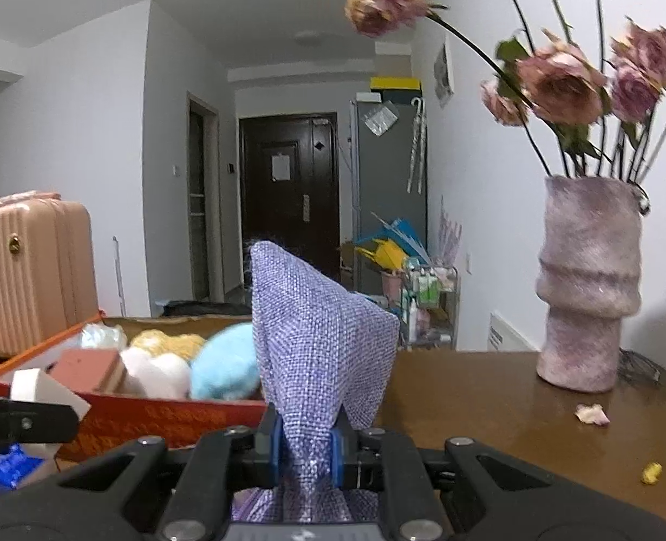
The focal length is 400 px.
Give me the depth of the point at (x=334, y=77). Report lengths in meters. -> 4.35
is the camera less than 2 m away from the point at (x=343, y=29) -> No
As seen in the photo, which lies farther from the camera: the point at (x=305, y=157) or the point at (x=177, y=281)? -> point at (x=305, y=157)
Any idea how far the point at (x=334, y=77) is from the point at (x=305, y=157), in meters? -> 1.04
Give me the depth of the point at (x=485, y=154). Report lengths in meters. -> 1.47
